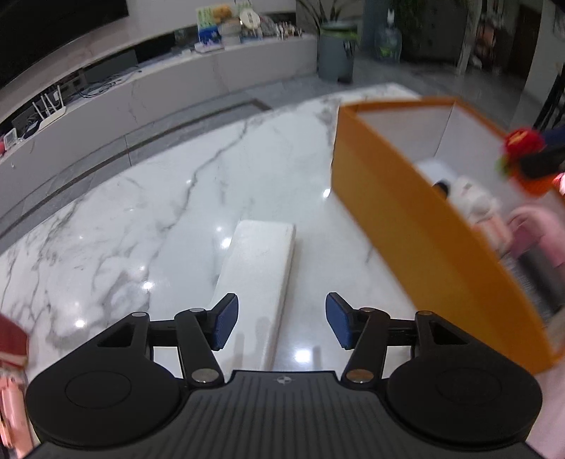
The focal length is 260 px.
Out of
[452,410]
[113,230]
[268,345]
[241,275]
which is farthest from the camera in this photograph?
[113,230]

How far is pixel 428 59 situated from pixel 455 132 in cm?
272.0

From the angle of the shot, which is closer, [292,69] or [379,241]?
[379,241]

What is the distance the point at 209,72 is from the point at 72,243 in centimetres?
137.9

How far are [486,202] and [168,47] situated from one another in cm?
179.8

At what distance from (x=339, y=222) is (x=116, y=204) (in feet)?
1.008

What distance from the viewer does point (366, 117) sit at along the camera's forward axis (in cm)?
25.8

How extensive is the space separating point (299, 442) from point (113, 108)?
5.119ft

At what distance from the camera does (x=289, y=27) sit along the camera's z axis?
54.42 inches

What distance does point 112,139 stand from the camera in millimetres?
1186

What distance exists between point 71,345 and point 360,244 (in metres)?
0.339

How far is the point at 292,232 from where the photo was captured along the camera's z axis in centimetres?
25.0

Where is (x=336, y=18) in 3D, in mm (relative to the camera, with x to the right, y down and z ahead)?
(378, -1531, 1362)

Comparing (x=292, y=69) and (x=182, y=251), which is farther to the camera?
(x=292, y=69)

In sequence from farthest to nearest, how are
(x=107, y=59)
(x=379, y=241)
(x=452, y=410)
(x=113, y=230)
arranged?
1. (x=107, y=59)
2. (x=113, y=230)
3. (x=379, y=241)
4. (x=452, y=410)

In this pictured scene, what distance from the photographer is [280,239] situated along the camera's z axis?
0.243m

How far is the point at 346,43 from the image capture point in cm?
130.4

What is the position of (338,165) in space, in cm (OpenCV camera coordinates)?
(6.2, -7.8, 28.2)

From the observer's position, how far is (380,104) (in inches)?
9.93

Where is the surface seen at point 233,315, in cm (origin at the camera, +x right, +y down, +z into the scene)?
(-2.4, 3.9, 12.3)

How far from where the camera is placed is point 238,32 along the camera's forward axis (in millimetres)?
1261

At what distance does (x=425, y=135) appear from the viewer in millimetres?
318
